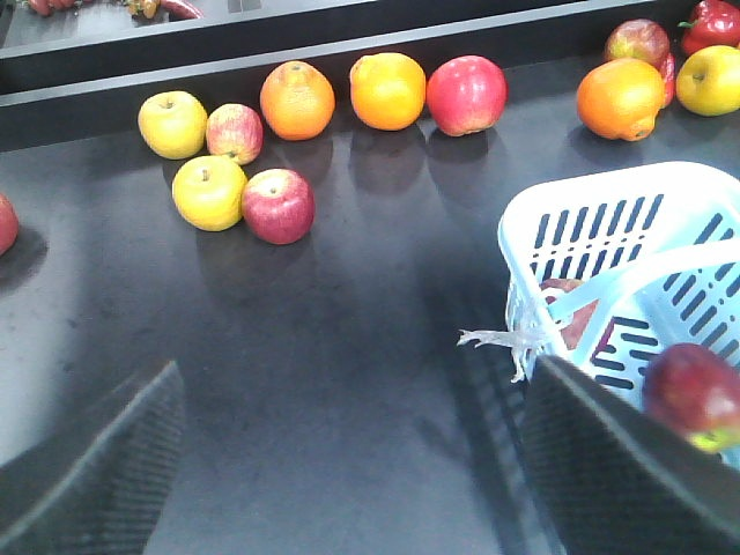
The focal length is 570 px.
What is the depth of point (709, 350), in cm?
45.8
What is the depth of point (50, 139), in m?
0.76
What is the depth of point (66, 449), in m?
0.09
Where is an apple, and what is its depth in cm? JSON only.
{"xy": [468, 87], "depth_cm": 65.3}
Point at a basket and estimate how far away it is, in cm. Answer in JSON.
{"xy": [645, 234], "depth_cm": 51.3}
